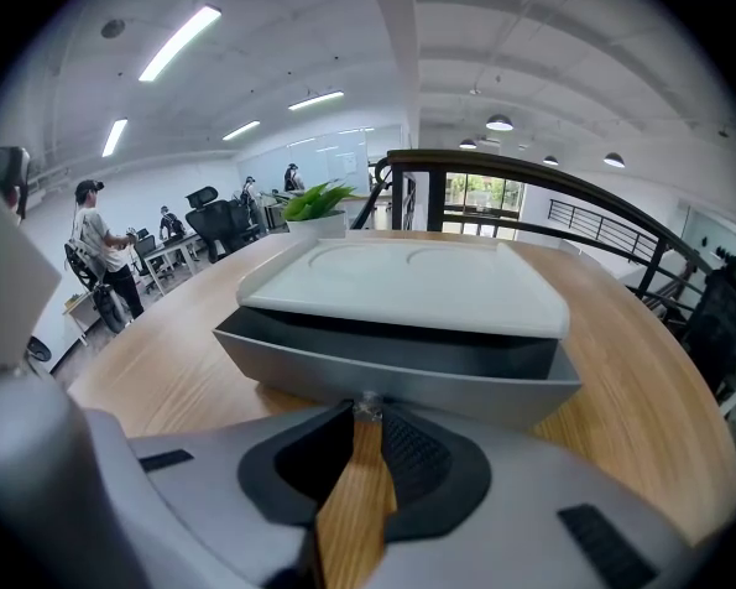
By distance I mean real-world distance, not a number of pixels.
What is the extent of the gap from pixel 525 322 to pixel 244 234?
2.400 m

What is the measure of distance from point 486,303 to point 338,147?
515.4 centimetres

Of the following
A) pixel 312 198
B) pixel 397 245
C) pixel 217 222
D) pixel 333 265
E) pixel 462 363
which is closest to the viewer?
pixel 462 363

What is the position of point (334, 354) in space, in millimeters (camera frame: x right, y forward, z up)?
(-20, 109, -36)

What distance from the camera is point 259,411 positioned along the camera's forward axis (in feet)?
0.410

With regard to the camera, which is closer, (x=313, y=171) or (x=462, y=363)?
(x=462, y=363)

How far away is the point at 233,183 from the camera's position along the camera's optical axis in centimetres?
445.9

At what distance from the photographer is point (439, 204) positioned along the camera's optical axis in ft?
2.152

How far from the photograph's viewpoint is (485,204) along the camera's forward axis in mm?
4538

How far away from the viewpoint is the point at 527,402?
8.8 centimetres

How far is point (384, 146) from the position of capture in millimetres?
3781

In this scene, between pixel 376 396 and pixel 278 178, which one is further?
pixel 278 178

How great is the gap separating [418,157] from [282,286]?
2.231ft

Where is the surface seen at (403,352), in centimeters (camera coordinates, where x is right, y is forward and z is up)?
(2.2, 10.9, -3.5)

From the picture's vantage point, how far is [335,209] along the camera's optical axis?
0.311 m

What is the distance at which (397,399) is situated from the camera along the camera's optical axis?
0.343 ft

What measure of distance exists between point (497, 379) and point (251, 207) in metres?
5.436
